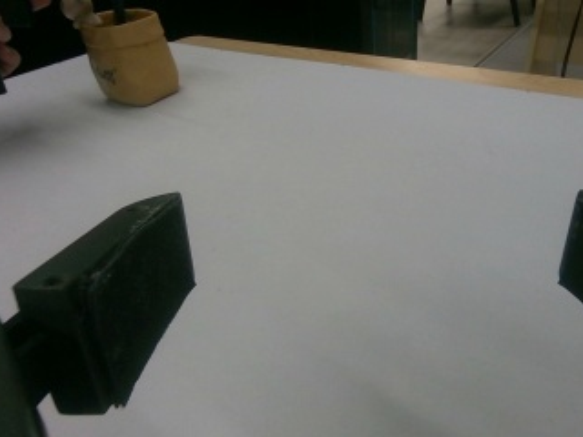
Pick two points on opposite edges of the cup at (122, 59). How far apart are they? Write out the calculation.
Real size ≈ 7.7 cm
Edges: (92, 70), (166, 44)
Apparent size = √((166 − 92)² + (70 − 44)²) = 78 px
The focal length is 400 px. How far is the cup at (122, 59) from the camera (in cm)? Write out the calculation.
Distance = focal length × real size ÷ apparent size = 400 × 7.7 ÷ 78 = 39.5 cm
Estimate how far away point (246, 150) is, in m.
0.314
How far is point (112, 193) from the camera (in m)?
0.280
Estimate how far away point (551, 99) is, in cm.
34.2
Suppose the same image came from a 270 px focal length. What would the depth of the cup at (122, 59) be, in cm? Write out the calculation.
Distance = focal length × real size ÷ apparent size = 270 × 7.7 ÷ 78 = 26.7 cm
